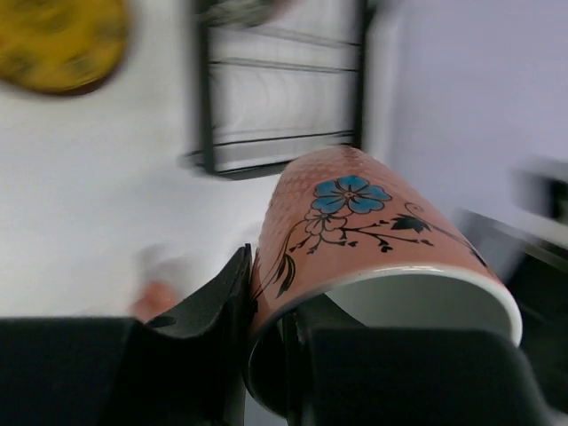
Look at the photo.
Please report the distance between the lens and the dish rack @ (275, 106). In millimeters, please. Roughly is fine. Answer in a sentence.
=> It's about 458 millimetres away.
What is the depth value of the surface at (477, 34)? In millimeters, please. Roughly is fine. Tell me briefly.
=> Estimated at 586 millimetres.
Which one is closer up, the surface at (496, 24) or the surface at (47, 200)? Answer in a sentence.
=> It's the surface at (47, 200).
Estimate how far from the lens the surface at (194, 230) is. In millimeters, please. Roughly is fine. Tell me briefly.
=> Roughly 422 millimetres.
Report the point-to-point distance between the dish rack @ (275, 106) and the surface at (135, 134). In millimeters, please. Roughly is fine. Tell me briefly.
=> About 188 millimetres.
distance from camera to the surface at (135, 134)? In millimeters, please. Roughly is fine. Tell me briefly.
=> Close to 347 millimetres.
Please report the distance between the lens and the surface at (160, 286). In millimeters, please. Roughly is fine. Answer in a sentence.
=> The surface at (160, 286) sits about 337 millimetres away.
Checking: how far is the surface at (53, 34) from my camera right now? In millimeters, please. Roughly is fine. Answer in a sentence.
=> The depth is 280 millimetres.
